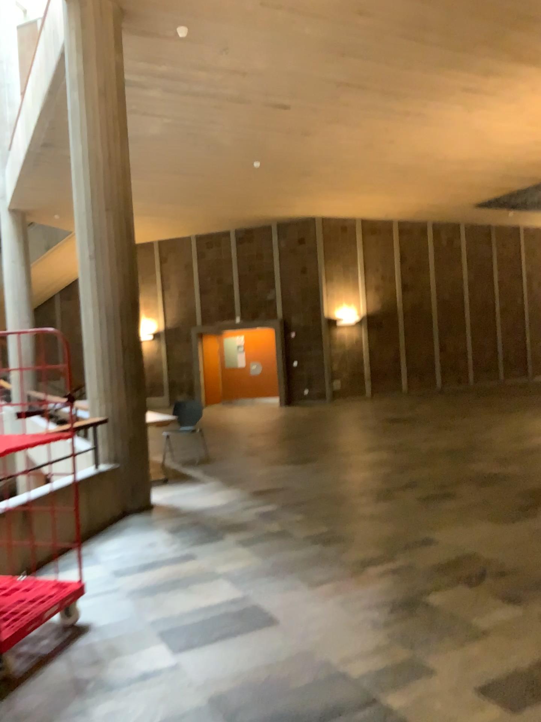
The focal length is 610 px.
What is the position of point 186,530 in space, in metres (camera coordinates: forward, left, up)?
(4.93, 0.69, -1.39)

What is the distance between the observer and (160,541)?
4668 mm

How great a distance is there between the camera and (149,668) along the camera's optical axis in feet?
9.27

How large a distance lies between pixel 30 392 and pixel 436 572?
106 inches

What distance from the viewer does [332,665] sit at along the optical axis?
9.06ft

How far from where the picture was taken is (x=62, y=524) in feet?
11.4

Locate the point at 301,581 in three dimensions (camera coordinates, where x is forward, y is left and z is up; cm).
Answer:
(378, -19, -138)

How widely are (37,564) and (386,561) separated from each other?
2315mm

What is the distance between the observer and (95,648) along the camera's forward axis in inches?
120

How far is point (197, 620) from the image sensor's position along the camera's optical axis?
3299mm

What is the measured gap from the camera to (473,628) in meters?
3.03

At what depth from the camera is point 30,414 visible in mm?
3500

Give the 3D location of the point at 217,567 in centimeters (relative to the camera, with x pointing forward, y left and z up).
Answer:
(411, 37, -140)

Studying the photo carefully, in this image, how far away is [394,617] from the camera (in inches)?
126
